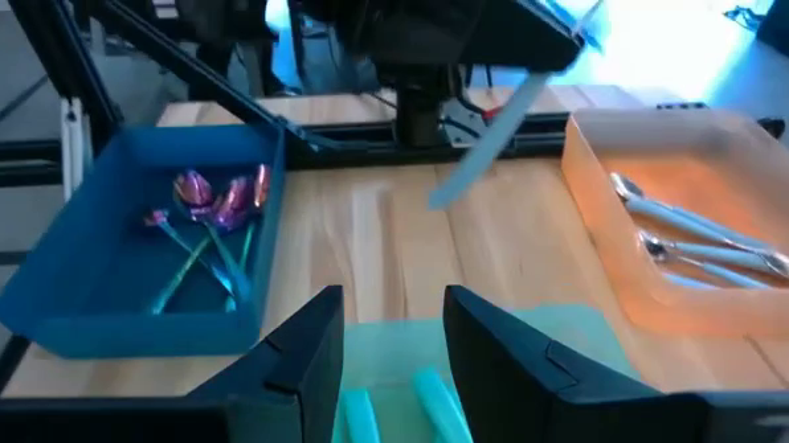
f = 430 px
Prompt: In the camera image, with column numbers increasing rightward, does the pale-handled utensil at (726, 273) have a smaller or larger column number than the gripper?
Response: larger

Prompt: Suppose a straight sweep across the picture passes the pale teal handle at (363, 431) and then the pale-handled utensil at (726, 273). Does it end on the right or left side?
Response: right

